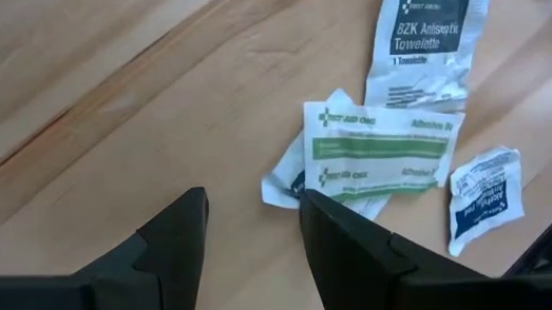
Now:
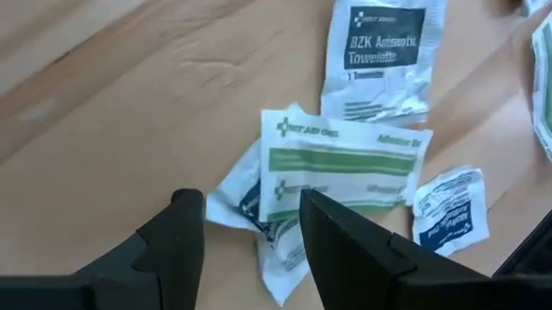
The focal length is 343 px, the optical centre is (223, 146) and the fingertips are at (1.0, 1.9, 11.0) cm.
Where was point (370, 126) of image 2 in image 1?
[405, 111]
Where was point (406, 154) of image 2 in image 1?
[439, 137]
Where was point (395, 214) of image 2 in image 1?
[428, 195]
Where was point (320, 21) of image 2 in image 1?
[370, 9]
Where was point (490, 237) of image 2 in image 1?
[524, 216]
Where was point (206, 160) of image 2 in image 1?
[261, 145]
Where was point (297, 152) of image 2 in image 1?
[337, 140]
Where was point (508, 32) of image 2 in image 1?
[549, 13]
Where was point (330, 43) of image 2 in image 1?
[379, 31]
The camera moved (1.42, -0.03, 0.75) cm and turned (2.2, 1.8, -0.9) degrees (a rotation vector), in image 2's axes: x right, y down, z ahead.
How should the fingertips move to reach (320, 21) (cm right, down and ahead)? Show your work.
Match in image 1: (370, 9)
Lens distortion: small
Corrected for the turn = (370, 9) rotated by (-2.2, -1.8, 0.9) degrees = (357, 28)
Parallax in x = 357 − 320 = 37 px
Pixels from centre = 357 − 223 = 134 px
Depth = (focal length × move right − pixels from centre × move ahead) ÷ parallax = (343 × 1.42 − 134 × 0.75) ÷ 37 = (487.06 − 100.5) ÷ 37 = 386.56 ÷ 37 = 10.4 cm
Right of the camera = (x − centre x) × depth ÷ focal length = (320 − 223) × 10.4 ÷ 343 = 2.9 cm
Down from the camera = (y − centre y) × depth ÷ focal length = (21 − 146) × 10.4 ÷ 343 = -3.8 cm
Offset = (right, down, depth) − fingertips = (2.9, -3.8, 10.4) − (1.0, 1.9, 11.0) = (1.9, -5.7, -0.6) cm
Between the fingers? no
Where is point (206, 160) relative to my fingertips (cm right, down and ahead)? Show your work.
Match in image 1: (261, 145)
Lens distortion: small
Corrected for the turn = (261, 145) rotated by (-2.2, -1.8, 0.9) degrees = (250, 159)
Parallax in x = 250 − 206 = 44 px
Pixels from centre = 250 − 223 = 27 px
Depth = (focal length × move right − pixels from centre × move ahead) ÷ parallax = (343 × 1.42 − 27 × 0.75) ÷ 44 = (487.06 − 20.25) ÷ 44 = 466.81 ÷ 44 = 10.6 cm
Right of the camera = (x − centre x) × depth ÷ focal length = (206 − 223) × 10.6 ÷ 343 = -0.5 cm
Down from the camera = (y − centre y) × depth ÷ focal length = (160 − 146) × 10.6 ÷ 343 = 0.4 cm
Offset = (right, down, depth) − fingertips = (-0.5, 0.4, 10.6) − (1.0, 1.9, 11.0) = (-1.5, -1.5, -0.4) cm
Between the fingers? maybe
